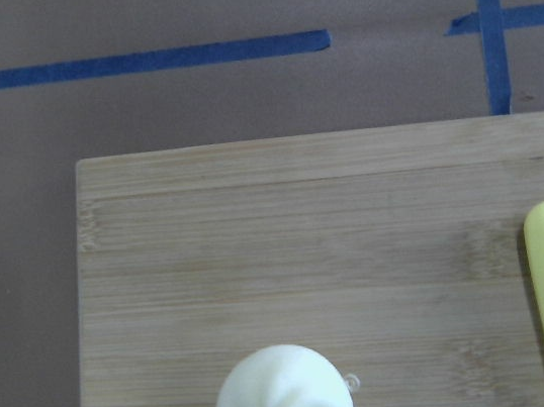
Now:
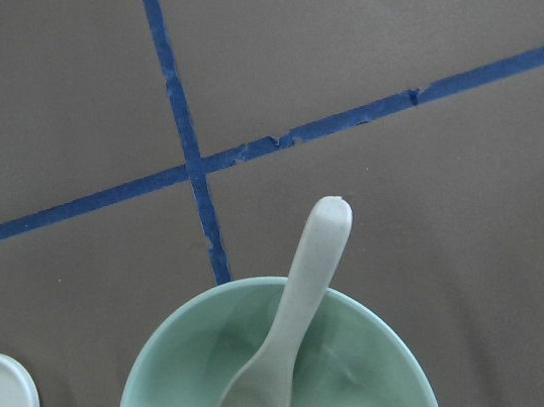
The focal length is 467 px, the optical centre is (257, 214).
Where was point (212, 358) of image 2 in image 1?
out of view
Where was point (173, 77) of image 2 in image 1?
out of view
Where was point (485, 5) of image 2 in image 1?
[32, 7]
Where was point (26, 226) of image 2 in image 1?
out of view
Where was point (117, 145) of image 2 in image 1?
out of view
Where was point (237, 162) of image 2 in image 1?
out of view
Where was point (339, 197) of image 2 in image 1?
out of view
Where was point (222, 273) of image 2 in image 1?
out of view
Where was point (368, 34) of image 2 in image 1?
out of view
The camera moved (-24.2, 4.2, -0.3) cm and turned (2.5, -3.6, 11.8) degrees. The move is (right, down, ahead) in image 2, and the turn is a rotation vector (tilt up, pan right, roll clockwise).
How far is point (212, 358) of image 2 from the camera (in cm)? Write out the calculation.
Same point in image 1: out of view, so can't triangulate
Depth ≈ 23.6 cm
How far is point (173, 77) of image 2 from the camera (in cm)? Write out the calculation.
Same point in image 1: out of view, so can't triangulate
Depth ≈ 28.5 cm
